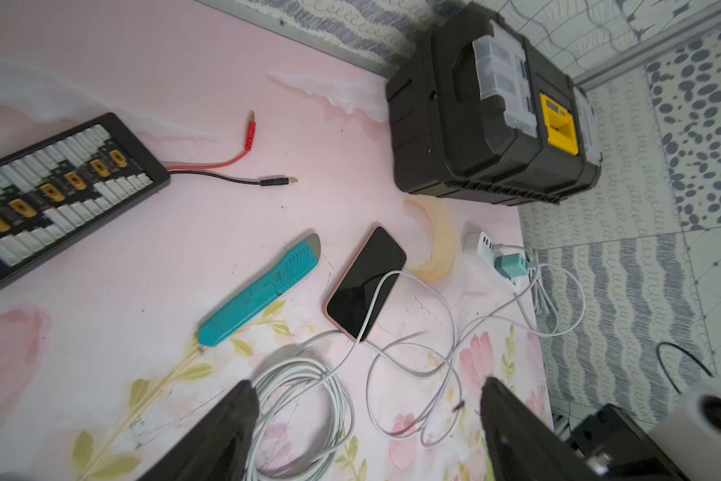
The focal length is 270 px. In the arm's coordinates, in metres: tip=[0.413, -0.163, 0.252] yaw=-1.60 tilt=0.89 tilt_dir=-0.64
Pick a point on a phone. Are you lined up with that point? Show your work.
Phone: pixel (380, 257)
Going straight down, the gripper lands at: (235, 334)
Gap right in the picture ≈ 0.182 m
Gap up in the picture ≈ 0.091 m
Picture right, in the arm's axes = (cos(yaw), sin(yaw)) = (cos(-1.60), sin(-1.60)) = (-0.029, -1.000)
Picture up, in the arm's axes = (-sin(yaw), cos(yaw)) = (1.000, -0.029)
Move = gap right × picture right + gap up × picture up = 0.182 × (-0.029, -1.000) + 0.091 × (1.000, -0.029) = (0.086, -0.185) m
New position = tip + move = (0.413, -0.163) + (0.086, -0.185) = (0.499, -0.348) m
Distance to move = √(0.086² + (-0.185)²) = 0.204 m
Lined up (within 0.02 m)? 0.204 ≥ 0.02, so no
